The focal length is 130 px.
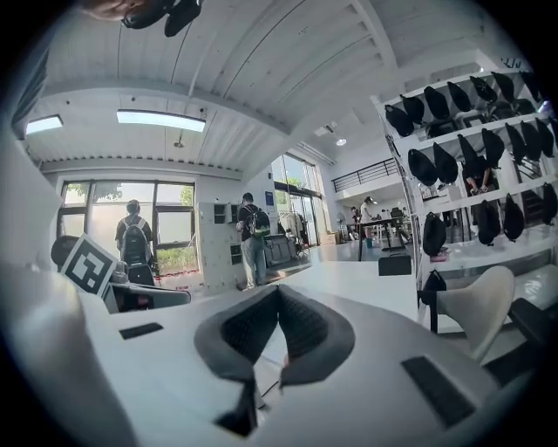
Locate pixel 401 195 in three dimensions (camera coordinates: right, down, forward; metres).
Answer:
(4.792, -1.030, 4.037)

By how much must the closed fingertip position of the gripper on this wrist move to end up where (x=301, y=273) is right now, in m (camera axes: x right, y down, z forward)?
(0.132, 0.249, 0.619)

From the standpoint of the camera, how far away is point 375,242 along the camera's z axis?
10.790 feet

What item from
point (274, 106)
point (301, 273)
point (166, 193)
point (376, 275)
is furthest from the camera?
point (166, 193)

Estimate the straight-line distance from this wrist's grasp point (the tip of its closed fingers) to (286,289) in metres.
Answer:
0.02

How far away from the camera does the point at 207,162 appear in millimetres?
2636

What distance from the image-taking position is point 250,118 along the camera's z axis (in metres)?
1.54

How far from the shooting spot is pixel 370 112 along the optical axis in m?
3.35

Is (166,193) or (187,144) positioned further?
(166,193)

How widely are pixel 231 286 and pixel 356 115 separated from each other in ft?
21.22

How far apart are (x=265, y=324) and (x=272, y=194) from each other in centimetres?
398.8

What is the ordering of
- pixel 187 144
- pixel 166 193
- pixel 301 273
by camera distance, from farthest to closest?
pixel 166 193 → pixel 187 144 → pixel 301 273

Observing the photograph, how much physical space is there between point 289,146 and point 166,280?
3.34 metres

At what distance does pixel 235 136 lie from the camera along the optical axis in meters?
2.08

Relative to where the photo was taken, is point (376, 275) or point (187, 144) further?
point (187, 144)

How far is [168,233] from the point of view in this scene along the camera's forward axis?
2412 millimetres

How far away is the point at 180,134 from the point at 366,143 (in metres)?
6.39

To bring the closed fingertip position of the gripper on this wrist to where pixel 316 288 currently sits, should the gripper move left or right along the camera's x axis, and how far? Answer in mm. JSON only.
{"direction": "right", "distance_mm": 158}

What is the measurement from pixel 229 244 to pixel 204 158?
75.35 inches

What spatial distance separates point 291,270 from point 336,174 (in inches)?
204.63

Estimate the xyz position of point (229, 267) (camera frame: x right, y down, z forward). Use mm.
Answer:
(-980, 910, 2422)

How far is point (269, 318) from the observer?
0.09 metres

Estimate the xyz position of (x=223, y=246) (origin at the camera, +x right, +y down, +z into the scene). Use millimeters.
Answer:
(-1093, 495, 2436)

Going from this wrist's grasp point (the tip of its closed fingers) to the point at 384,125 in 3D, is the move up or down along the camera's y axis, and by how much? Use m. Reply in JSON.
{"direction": "up", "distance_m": 0.947}

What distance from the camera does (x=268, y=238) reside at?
3092 millimetres

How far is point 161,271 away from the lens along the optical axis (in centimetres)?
216.7
